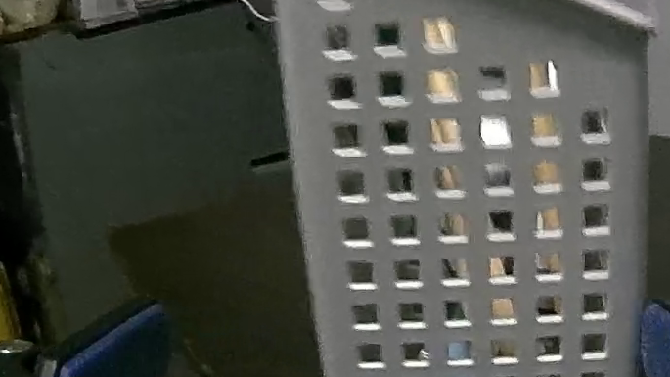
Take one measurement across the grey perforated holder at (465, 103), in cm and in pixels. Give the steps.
Real size ~ 7.3 cm
Edge pixels: (298, 204), (645, 160)
Apparent size = sqrt((645 - 298)**2 + (204 - 160)**2) = 350 px
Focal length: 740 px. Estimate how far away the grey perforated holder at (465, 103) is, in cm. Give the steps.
Distance = focal length * real size / apparent size = 740 * 7.3 / 350 = 15.4 cm
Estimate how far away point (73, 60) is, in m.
1.023
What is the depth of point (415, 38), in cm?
14.3
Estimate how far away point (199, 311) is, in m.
0.358
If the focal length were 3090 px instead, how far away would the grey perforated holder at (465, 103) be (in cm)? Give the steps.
Distance = focal length * real size / apparent size = 3090 * 7.3 / 350 = 64.4 cm
